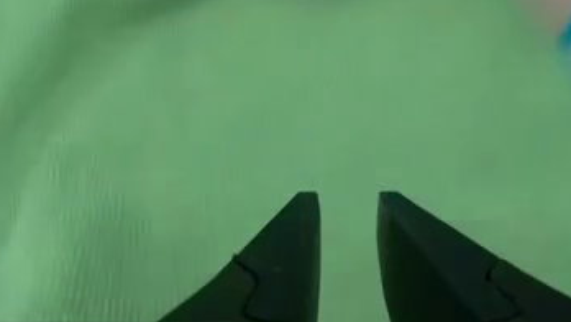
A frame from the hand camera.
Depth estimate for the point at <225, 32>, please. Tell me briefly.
It's about 9.9 inches away.
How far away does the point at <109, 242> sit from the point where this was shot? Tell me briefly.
That's 8.0 inches.
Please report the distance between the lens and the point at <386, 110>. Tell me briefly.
It's roughly 8.2 inches from the lens.
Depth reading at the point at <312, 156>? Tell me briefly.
The depth is 8.1 inches.
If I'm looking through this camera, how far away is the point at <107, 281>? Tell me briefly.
Roughly 7.7 inches.
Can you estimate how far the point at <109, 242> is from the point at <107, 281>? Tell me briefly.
roughly 0.6 inches
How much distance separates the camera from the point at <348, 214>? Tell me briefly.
Roughly 7.4 inches from the viewpoint.
